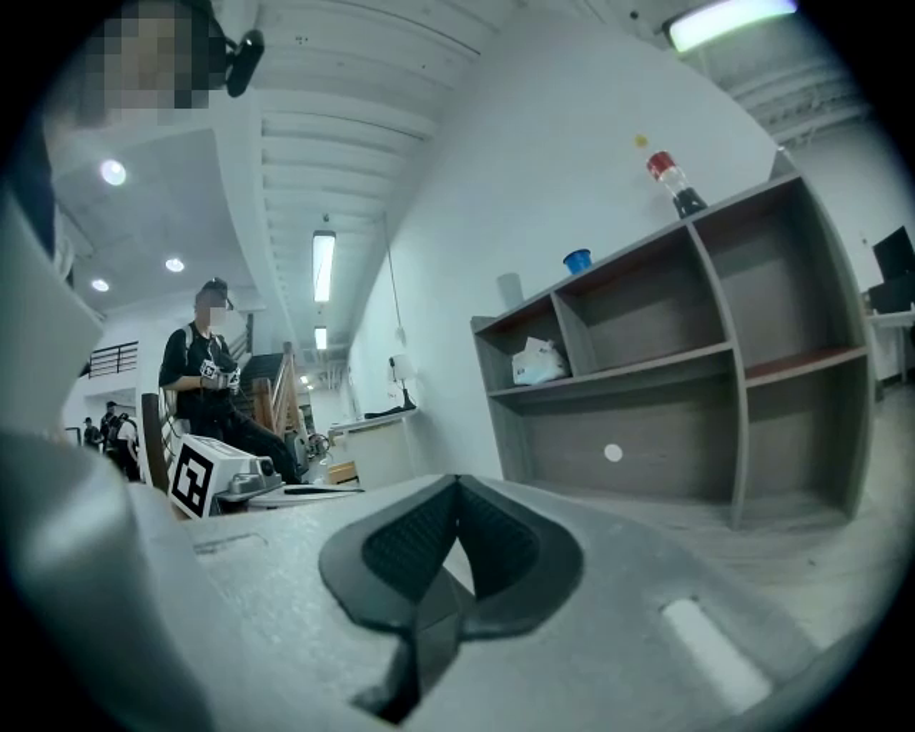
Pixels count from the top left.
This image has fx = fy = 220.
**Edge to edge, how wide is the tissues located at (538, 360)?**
Something like 13.8 centimeters.

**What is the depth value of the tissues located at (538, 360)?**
About 57.2 centimeters.

